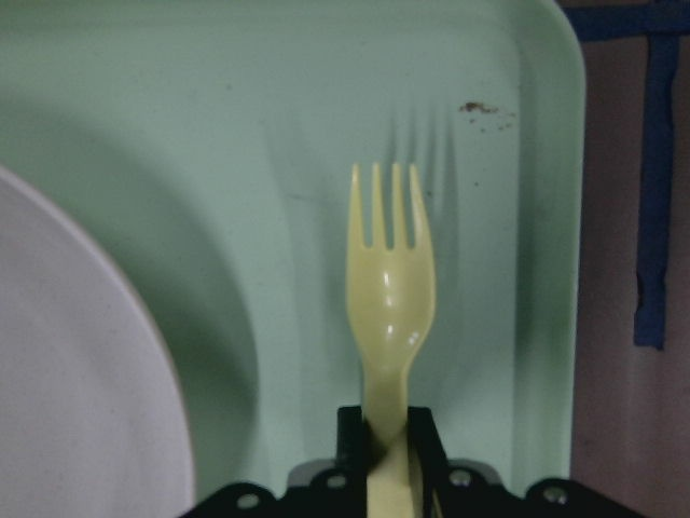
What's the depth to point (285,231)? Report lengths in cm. Point (285,231) appears at a camera distance of 15.8cm.
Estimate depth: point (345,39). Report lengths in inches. From the lens, point (345,39) is about 5.9in away.
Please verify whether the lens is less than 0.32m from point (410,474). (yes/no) Yes
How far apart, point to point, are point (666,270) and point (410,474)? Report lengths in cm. A string stretched from point (666,270) to point (410,474) would measure 10.6cm.
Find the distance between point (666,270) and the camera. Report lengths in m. Seen from the camera, point (666,270) lies at a depth of 0.162m.
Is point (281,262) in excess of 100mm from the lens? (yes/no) Yes
